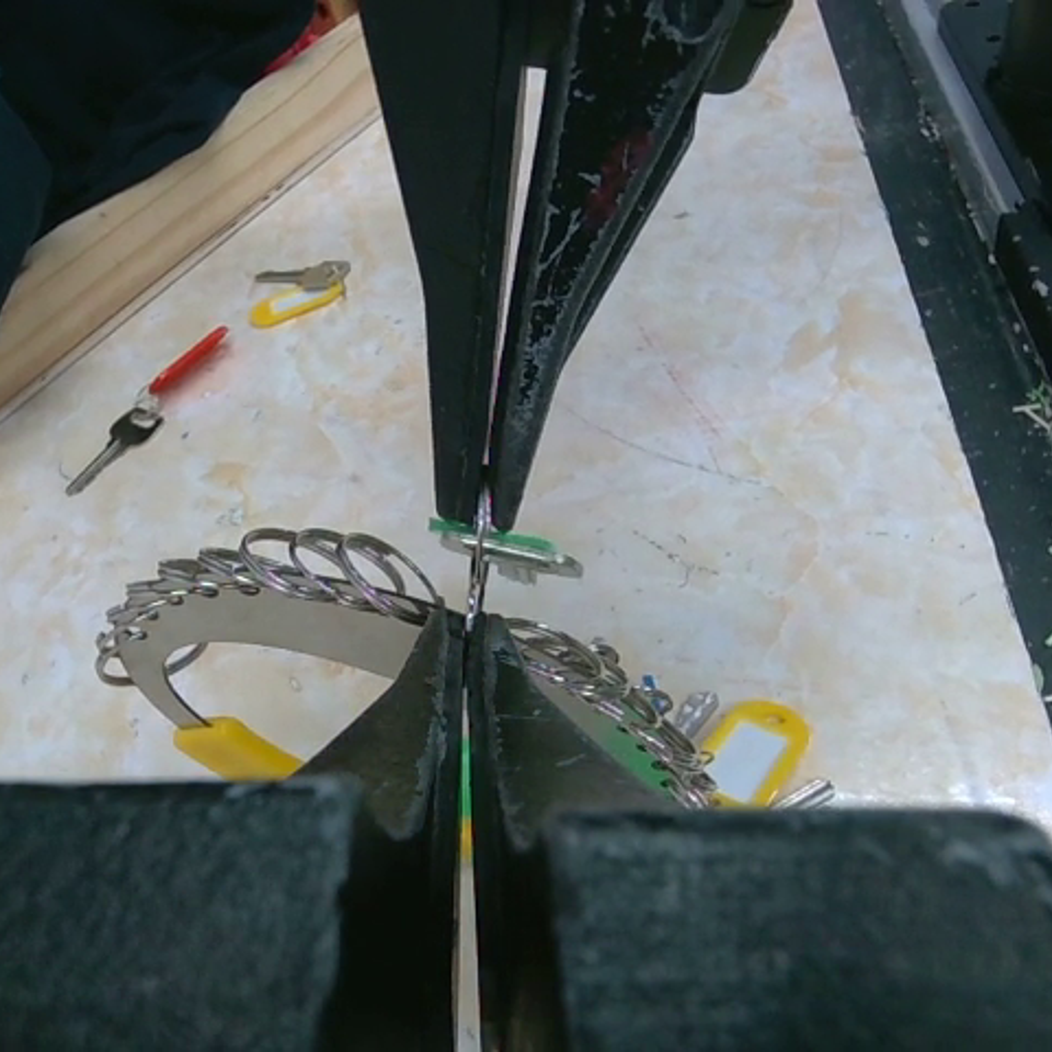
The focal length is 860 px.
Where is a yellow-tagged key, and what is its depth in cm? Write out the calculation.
Pixel: (757, 744)
Edge pixels: (716, 726), (786, 778)
Size in pixels = sqrt((786 - 716)^2 + (778 - 726)^2) = 87 px
Actual size ≈ 2.3 cm
Distance = focal length * actual size / size in pixels = 860 * 2.3 / 87 = 22.7 cm
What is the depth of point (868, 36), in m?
0.492
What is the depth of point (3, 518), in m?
0.373
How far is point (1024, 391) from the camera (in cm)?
31.2
